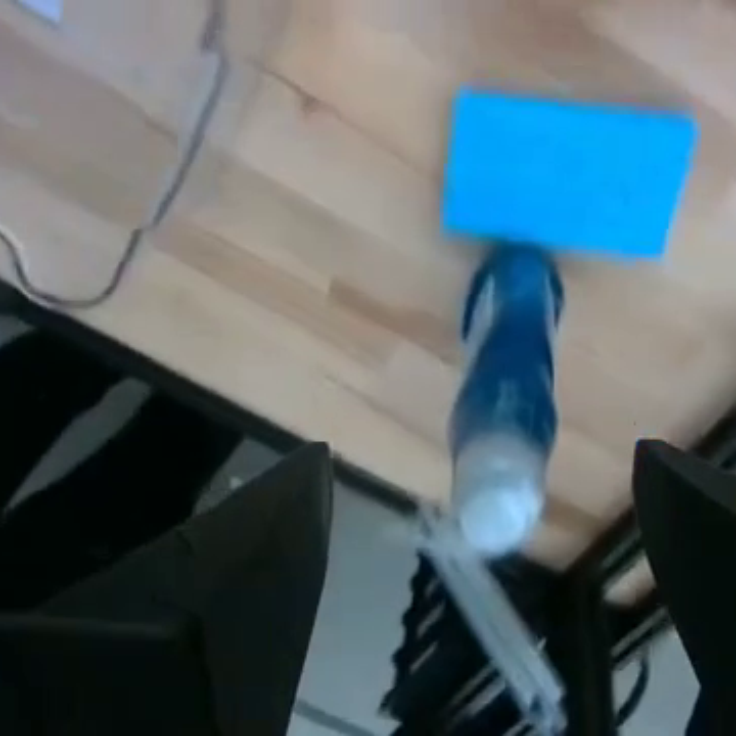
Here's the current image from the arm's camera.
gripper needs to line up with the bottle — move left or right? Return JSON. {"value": "right"}
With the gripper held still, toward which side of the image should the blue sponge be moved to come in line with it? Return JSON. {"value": "left"}
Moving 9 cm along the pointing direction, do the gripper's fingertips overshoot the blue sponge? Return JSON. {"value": false}
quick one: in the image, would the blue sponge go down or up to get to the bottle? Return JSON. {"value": "down"}
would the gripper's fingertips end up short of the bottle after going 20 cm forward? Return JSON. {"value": false}
